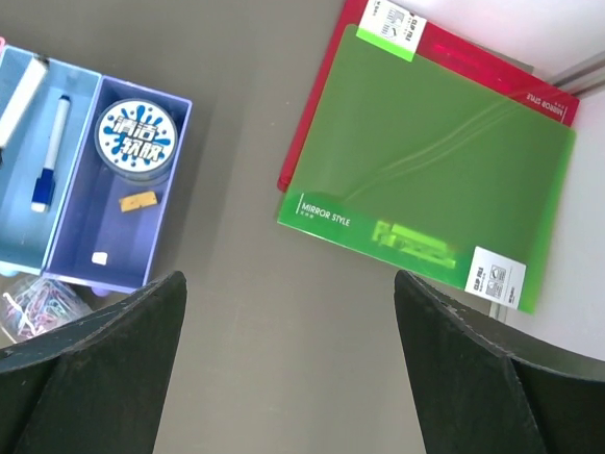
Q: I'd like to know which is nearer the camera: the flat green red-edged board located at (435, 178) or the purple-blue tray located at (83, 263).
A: Closer: the purple-blue tray
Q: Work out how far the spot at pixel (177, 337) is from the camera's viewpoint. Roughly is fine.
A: Somewhere near 14 cm.
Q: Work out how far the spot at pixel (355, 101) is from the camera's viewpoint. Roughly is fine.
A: Around 44 cm.
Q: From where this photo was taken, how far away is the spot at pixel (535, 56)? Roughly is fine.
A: 50 cm, roughly.
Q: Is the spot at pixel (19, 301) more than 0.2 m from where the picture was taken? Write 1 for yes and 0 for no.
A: 1
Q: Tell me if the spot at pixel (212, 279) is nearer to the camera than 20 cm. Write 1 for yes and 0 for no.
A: 0
